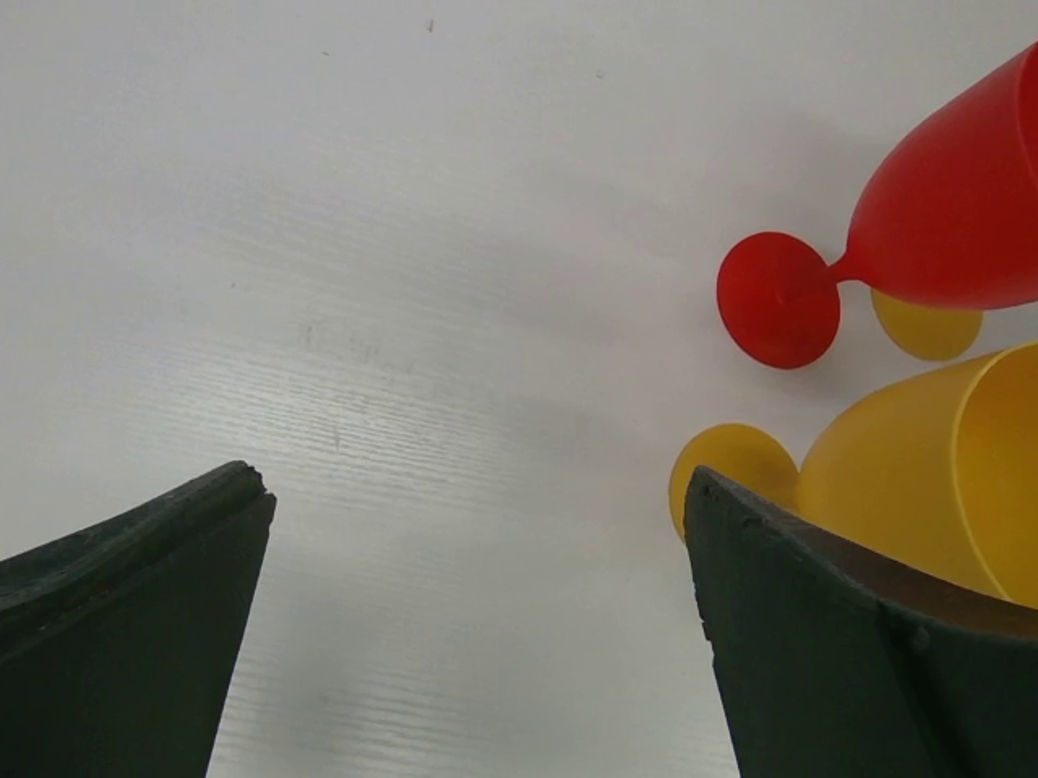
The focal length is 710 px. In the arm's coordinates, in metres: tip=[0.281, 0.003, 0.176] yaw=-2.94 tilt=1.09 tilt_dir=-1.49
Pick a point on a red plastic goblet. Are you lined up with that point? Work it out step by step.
Red plastic goblet: pixel (1012, 214)
Going straight down, the gripper lands at: (399, 503)
Offset right in the image ≈ 0.170 m
Offset up in the image ≈ 0.084 m
Image right, in the arm's axes = (cos(yaw), sin(yaw)) = (cos(-2.94), sin(-2.94)) = (-0.980, -0.200)
Image up, in the arm's axes = (-sin(yaw), cos(yaw)) = (0.200, -0.980)
Move = offset right × image right + offset up × image up = 0.170 × (-0.980, -0.200) + 0.084 × (0.200, -0.980) = (-0.150, -0.116) m
Target = tip + move = (0.281, 0.003) + (-0.150, -0.116) = (0.131, -0.113) m
Length of the move = √((-0.150)² + (-0.116)²) = 0.190 m
Lined up (within 0.02 m)? 0.190 ≥ 0.02, so no
